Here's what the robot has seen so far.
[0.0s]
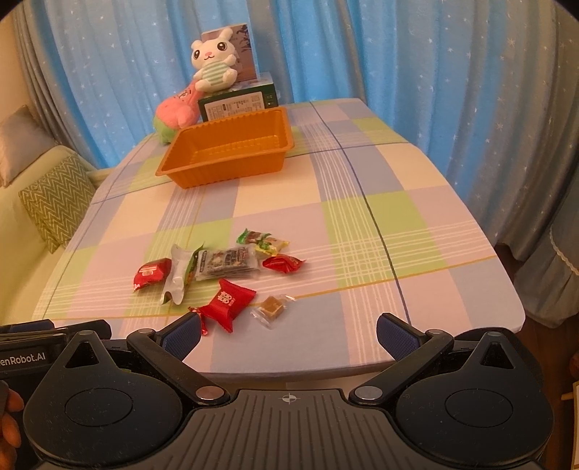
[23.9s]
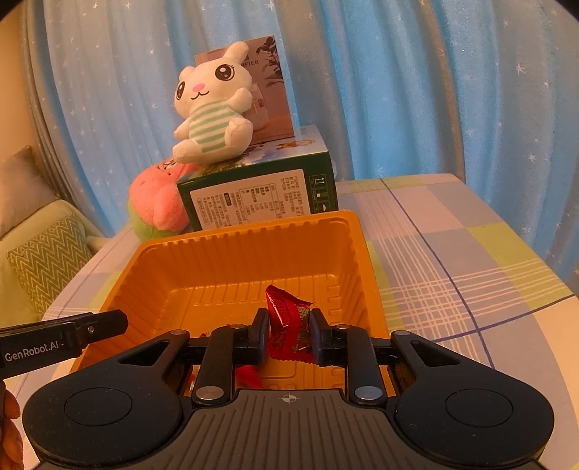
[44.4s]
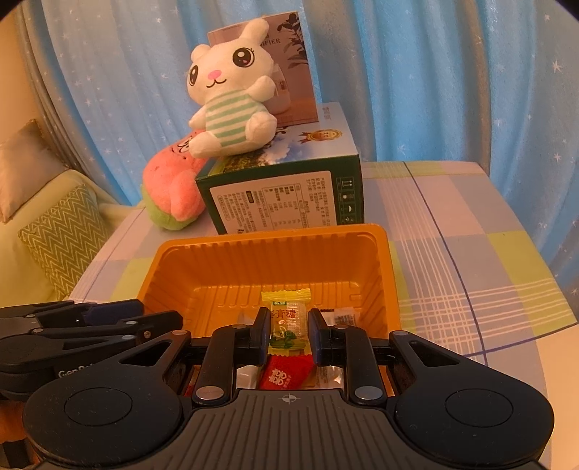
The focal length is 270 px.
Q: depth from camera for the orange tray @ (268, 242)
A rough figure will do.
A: Looks like 30 cm.
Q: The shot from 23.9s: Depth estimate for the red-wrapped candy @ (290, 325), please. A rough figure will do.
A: Maybe 13 cm.
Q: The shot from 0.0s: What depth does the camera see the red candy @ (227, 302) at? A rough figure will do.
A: The red candy @ (227, 302) sits about 30 cm away.
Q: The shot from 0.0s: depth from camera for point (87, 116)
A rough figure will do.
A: Roughly 107 cm from the viewpoint.
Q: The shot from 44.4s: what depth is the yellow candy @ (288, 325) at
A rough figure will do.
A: 14 cm.
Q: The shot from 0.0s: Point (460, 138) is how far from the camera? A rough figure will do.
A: 89 cm.
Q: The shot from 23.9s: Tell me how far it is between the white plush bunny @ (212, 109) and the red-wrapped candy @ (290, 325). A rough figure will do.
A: Estimated: 31 cm.
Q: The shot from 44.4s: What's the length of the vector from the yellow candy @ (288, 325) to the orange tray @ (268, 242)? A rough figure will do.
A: That's roughly 16 cm.
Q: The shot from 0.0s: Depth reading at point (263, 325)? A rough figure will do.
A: I'd say 30 cm.
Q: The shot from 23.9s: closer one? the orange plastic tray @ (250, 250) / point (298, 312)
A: Should be point (298, 312).
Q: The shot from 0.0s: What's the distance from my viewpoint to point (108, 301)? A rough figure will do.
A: I'd say 35 cm.
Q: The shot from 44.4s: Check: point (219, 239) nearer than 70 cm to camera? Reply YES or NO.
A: YES.
